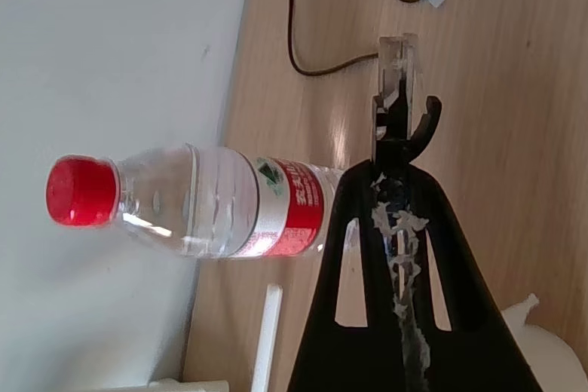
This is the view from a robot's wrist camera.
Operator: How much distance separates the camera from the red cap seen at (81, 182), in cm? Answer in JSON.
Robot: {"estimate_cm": 22}
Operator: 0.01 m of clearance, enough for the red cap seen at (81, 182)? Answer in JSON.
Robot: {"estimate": false}
